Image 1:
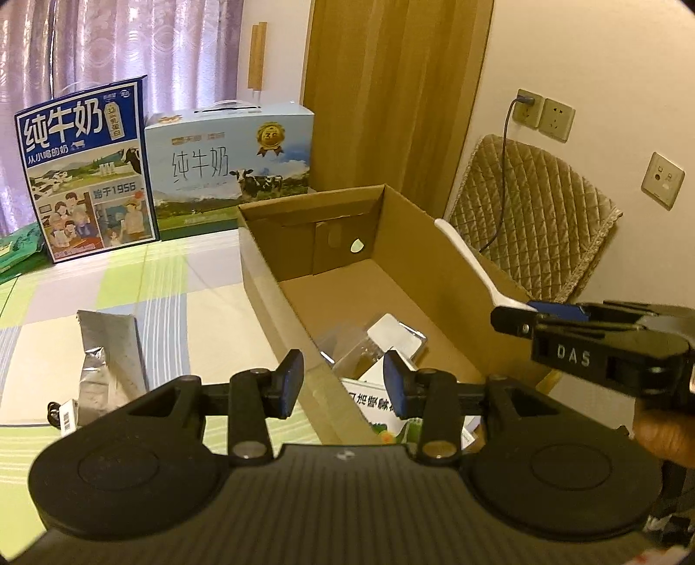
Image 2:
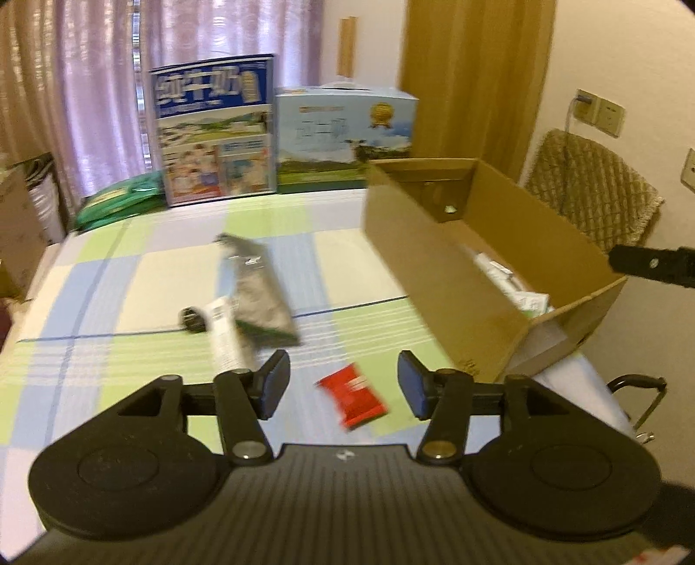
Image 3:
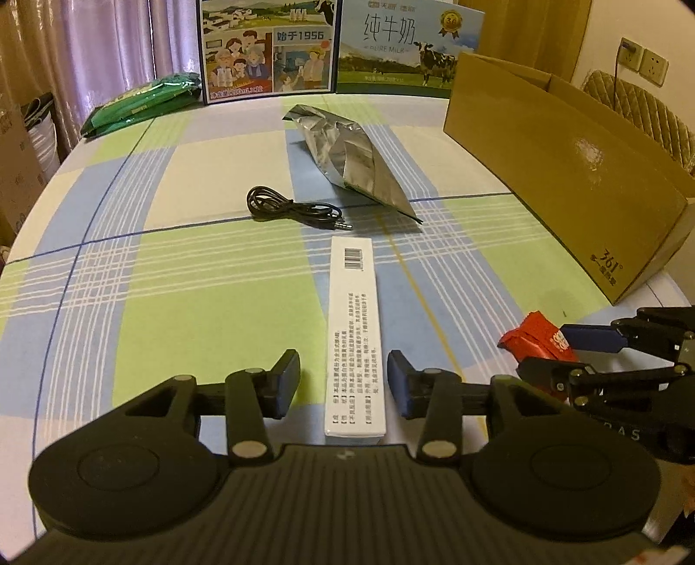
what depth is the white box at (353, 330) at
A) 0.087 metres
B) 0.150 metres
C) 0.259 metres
B)
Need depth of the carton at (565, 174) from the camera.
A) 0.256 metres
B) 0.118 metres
A)
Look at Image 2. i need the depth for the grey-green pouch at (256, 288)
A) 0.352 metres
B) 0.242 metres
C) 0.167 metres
A)
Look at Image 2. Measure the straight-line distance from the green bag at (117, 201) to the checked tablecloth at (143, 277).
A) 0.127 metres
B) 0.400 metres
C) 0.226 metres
C)
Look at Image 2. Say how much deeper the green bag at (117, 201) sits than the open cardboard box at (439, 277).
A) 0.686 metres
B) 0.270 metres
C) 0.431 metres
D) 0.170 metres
D)
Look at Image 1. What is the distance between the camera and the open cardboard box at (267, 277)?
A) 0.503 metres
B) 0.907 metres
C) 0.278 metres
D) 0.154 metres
C)
